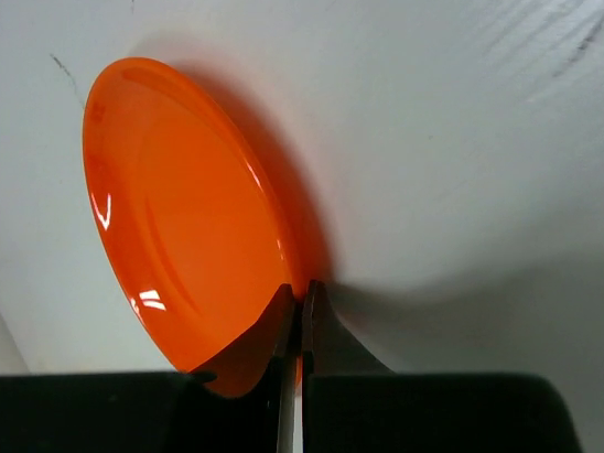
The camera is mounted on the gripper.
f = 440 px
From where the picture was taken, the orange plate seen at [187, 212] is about 19.2 centimeters away.
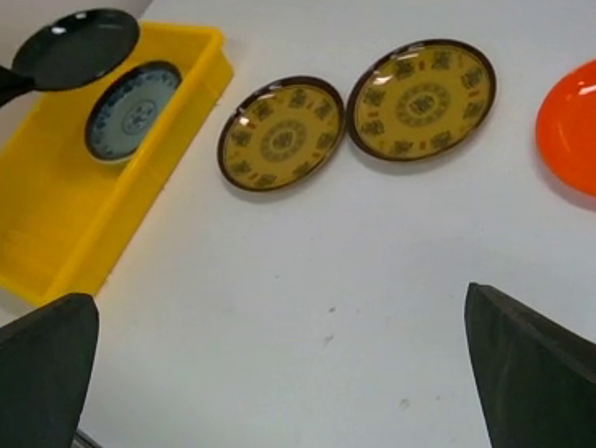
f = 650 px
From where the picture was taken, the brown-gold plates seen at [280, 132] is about 70.1 centimeters away.
